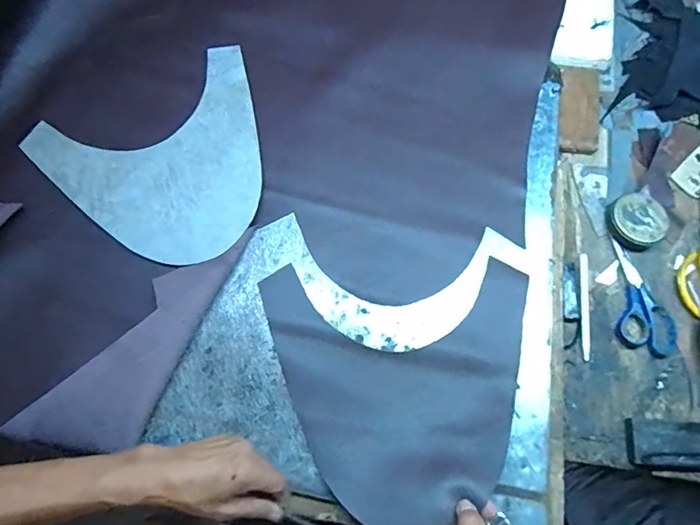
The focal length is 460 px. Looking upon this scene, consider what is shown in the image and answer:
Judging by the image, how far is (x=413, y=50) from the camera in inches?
27.82

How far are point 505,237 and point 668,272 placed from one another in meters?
0.23

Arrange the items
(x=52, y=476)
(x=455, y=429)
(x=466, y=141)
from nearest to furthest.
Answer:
(x=52, y=476)
(x=455, y=429)
(x=466, y=141)

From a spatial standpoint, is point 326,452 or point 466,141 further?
point 466,141

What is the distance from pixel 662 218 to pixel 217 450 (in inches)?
24.88

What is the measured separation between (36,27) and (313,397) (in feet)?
2.28

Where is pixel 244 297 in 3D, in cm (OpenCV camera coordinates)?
(-13.6, 4.5, 58.8)

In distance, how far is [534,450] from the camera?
532 mm

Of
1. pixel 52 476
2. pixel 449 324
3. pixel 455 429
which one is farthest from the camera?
pixel 449 324

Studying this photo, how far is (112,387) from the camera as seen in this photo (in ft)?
1.75

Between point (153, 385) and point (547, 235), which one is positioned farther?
point (547, 235)

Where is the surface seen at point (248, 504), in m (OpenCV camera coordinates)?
(-0.097, 0.230, 0.433)

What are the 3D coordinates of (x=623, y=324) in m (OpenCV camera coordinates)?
(0.355, 0.081, 0.616)

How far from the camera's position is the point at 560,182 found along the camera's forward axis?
67.7cm

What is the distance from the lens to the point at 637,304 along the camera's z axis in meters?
0.62

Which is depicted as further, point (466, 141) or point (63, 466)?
point (466, 141)

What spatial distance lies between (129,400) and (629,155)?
76.2 centimetres

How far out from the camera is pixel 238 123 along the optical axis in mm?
651

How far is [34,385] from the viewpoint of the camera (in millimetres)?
549

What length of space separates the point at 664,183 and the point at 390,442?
0.55 meters

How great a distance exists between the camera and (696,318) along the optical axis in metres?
0.62

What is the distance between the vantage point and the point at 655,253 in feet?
2.16

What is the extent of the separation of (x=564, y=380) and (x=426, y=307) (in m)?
0.20
